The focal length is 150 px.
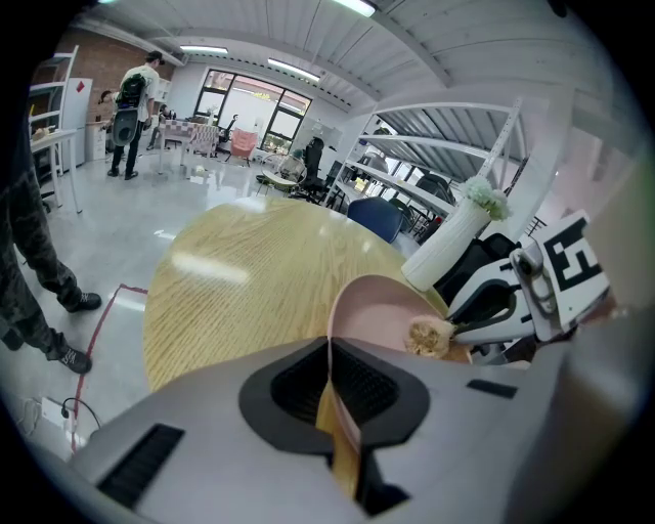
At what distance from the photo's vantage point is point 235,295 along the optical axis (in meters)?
0.133

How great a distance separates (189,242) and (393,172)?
267.97 inches

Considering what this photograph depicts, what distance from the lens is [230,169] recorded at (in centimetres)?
270.1

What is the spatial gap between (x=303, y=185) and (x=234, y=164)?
2.308m

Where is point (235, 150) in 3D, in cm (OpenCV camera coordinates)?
(-218.1, -266.0, 293.2)

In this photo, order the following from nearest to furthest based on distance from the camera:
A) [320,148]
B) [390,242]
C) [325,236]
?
[325,236] → [390,242] → [320,148]

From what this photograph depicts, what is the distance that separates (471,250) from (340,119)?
202.73 inches

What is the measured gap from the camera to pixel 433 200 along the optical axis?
2.889 feet

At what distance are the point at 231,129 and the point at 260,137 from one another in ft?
2.987

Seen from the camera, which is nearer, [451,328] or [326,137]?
[451,328]

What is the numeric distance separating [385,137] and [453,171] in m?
0.806

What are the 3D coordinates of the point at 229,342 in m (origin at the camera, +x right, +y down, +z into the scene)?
(-0.076, 0.063, 0.101)

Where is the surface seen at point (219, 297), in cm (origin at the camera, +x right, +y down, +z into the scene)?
(-9.8, 3.3, 12.3)

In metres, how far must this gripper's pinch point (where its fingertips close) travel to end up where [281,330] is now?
0.054

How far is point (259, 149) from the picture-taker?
3.888m

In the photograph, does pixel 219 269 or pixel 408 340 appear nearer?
pixel 219 269

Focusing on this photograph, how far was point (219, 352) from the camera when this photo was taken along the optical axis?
0.092 m

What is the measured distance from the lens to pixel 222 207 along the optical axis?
0.728 feet

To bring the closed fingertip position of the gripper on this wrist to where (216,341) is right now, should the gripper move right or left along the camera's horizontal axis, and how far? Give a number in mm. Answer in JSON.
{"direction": "left", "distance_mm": 93}

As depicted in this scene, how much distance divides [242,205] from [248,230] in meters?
0.083

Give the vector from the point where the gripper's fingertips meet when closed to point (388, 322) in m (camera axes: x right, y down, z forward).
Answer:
(0.062, 0.016, 0.052)

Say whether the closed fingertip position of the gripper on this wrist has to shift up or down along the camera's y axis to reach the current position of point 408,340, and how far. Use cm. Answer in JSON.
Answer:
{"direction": "down", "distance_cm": 4.5}

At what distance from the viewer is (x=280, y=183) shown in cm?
151.9

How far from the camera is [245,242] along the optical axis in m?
0.191

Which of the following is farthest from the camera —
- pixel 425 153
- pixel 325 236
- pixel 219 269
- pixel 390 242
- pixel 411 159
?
pixel 411 159

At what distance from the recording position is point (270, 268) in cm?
18.0

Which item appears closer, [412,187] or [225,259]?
[225,259]
